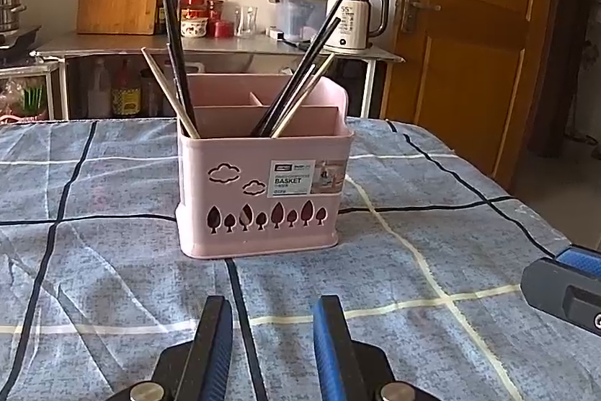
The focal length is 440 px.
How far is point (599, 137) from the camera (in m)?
3.111
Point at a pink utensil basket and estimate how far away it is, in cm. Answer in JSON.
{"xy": [251, 195], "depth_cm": 37.1}
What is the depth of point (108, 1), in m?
1.476
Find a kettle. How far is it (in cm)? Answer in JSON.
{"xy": [352, 35], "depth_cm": 136.1}
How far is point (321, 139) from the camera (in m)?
0.361
